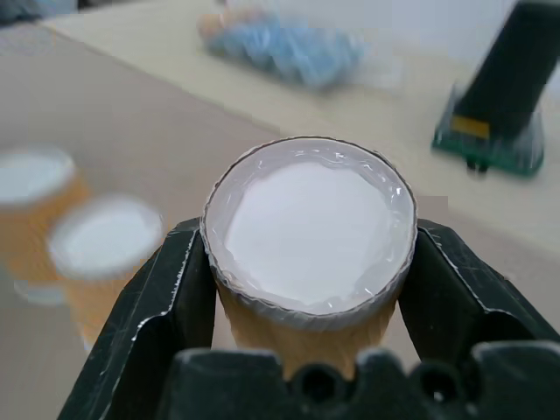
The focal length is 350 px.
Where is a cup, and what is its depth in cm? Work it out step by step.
Location: (308, 223)
Opposite edges: (201, 218), (399, 289)
Size in the image = √((399 − 201)² + (289 − 218)²) = 210 px
Actual size ≈ 4.8 cm
Depth = focal length × actual size / size in the image = 350 × 4.8 / 210 = 8.0 cm
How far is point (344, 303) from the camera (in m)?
0.071
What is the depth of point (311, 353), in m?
0.075
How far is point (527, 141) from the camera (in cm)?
39.4
